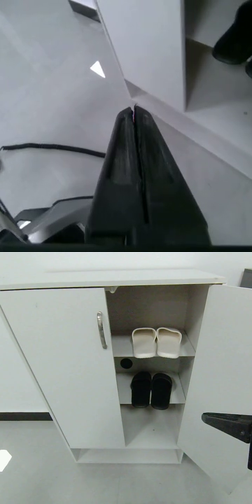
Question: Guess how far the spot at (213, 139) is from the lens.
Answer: 749 mm

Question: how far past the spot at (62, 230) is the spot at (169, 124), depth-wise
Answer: 301 mm

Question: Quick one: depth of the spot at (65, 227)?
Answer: 547 mm

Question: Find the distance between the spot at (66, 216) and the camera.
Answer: 541 mm

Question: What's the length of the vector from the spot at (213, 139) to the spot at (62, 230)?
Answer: 525 mm

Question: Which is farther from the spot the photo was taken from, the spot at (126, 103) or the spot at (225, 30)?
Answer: the spot at (126, 103)

